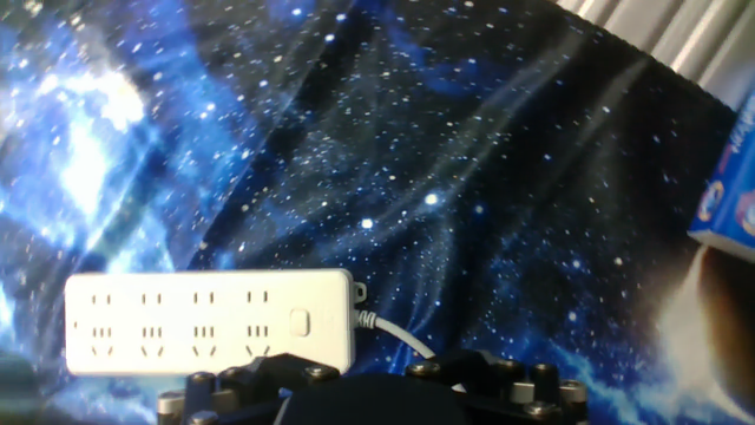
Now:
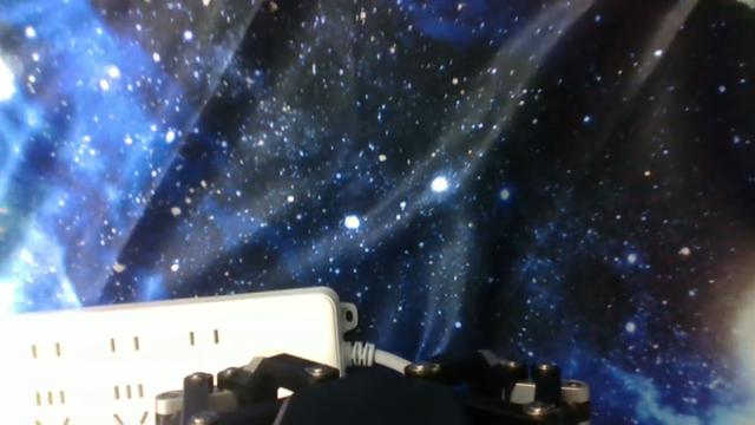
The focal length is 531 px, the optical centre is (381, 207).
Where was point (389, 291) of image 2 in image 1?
[391, 276]
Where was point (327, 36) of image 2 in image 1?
[359, 87]
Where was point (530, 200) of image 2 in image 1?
[498, 215]
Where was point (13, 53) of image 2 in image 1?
[145, 90]
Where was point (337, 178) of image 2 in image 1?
[359, 191]
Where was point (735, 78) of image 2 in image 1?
[667, 131]
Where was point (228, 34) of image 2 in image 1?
[290, 84]
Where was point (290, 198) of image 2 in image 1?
[324, 203]
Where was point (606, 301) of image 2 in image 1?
[554, 295]
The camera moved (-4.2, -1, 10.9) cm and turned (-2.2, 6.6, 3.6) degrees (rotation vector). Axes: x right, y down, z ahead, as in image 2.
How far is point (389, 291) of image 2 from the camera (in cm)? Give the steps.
Same point in image 1: (391, 276)
Lens distortion: small
With the camera's turn undone = (391, 276) rotated by (2.2, -6.6, -3.6) degrees = (333, 257)
Parallax in x = 333 - 389 = -56 px
Pixels from centre = 333 - 381 = -48 px
Depth = (focal length · move right - pixels from centre · move ahead) / parallax = (531 · (-4.2) - (-48) · 10.9) / (-56) = (-2230.2 - (-523.2)) / (-56) = -1707 / (-56) = 30.5 cm
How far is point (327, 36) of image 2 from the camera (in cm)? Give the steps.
Same point in image 1: (359, 87)
Lens distortion: small
With the camera's turn undone = (359, 87) rotated by (2.2, -6.6, -3.6) degrees = (288, 67)
Parallax in x = 288 - 327 = -39 px
Pixels from centre = 288 - 381 = -93 px
Depth = (focal length · move right - pixels from centre · move ahead) / parallax = (531 · (-4.2) - (-93) · 10.9) / (-39) = (-2230.2 - (-1013.7)) / (-39) = -1216.5 / (-39) = 31.2 cm
